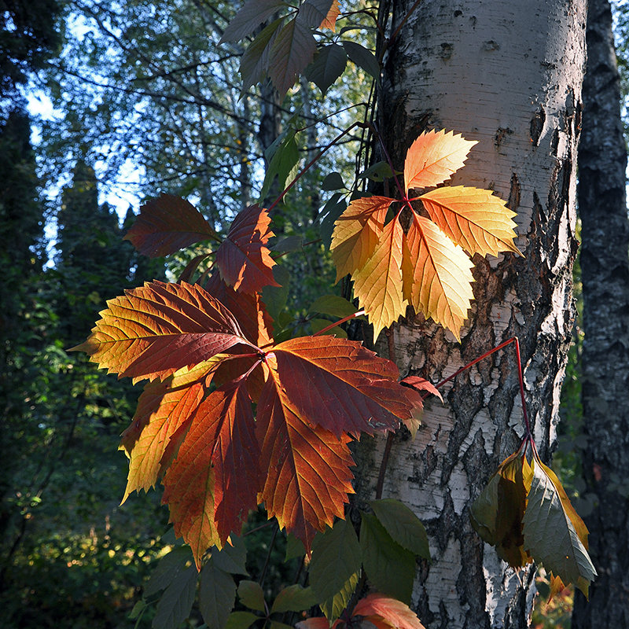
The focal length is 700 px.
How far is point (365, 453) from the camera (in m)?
0.617
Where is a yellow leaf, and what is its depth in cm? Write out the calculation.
Position in the image: (382, 280)
Edges: (374, 338), (390, 222)
Size in the image = √((390 − 374)² + (338 − 222)²) = 117 px
Actual size ≈ 8.9 cm
Depth = focal length × actual size / size in the image = 700 × 8.9 / 117 = 53.2 cm
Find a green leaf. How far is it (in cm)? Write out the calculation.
Position in the image: (556, 530)
Edges: (532, 462), (586, 594)
Size in the image = √((586 − 532)² + (594 − 462)²) = 143 px
Actual size ≈ 10.4 cm
Depth = focal length × actual size / size in the image = 700 × 10.4 / 143 = 50.9 cm
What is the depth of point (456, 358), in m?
0.598
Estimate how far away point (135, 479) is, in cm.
47.2
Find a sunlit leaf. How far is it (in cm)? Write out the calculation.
Position in the image: (160, 331)
Edges: (72, 348), (234, 318)
Size in the image = √((234 − 72)² + (348 − 318)²) = 165 px
Actual size ≈ 10.3 cm
Depth = focal length × actual size / size in the image = 700 × 10.3 / 165 = 43.7 cm
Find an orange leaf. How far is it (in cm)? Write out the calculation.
Position in the image: (215, 471)
Edges: (196, 565), (239, 378)
Size in the image = √((239 − 196)² + (565 − 378)²) = 192 px
Actual size ≈ 12.3 cm
Depth = focal length × actual size / size in the image = 700 × 12.3 / 192 = 44.8 cm
